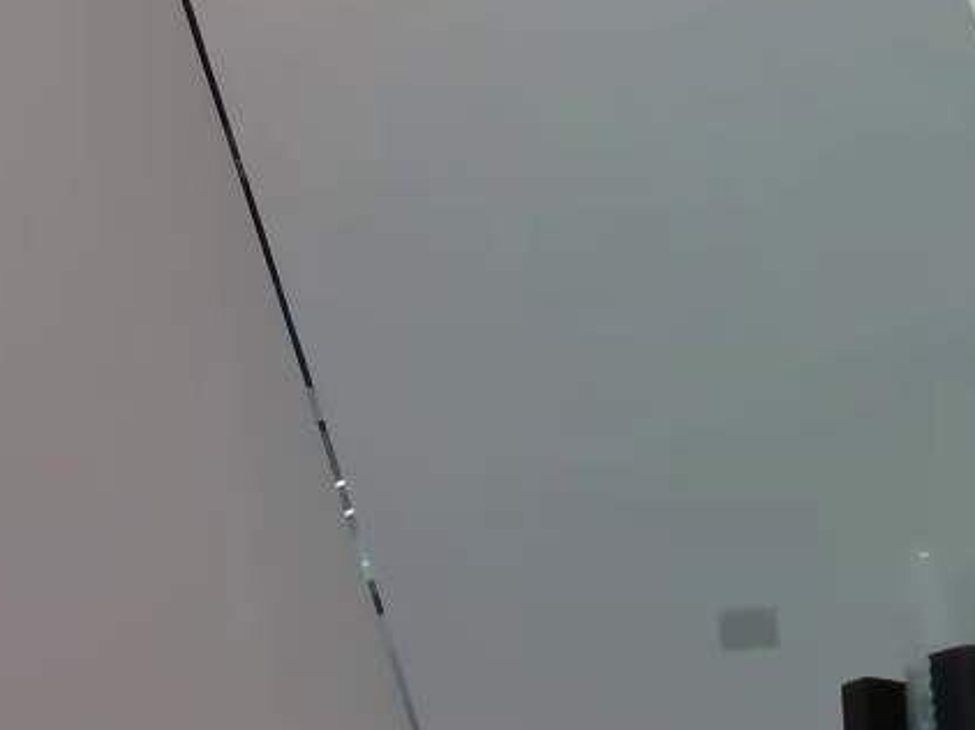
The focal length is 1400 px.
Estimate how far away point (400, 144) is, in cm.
75.8
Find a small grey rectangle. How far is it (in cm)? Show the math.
Position in the image: (749, 627)
Opposite edges: (719, 629), (777, 629)
Size in pixels = 777 − 719 = 58 px
Actual size ≈ 2.9 cm
Distance from the camera = focal length × actual size / size in pixels = 1400 × 2.9 / 58 = 70.0 cm
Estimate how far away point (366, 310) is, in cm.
76.4
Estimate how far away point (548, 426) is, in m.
0.727
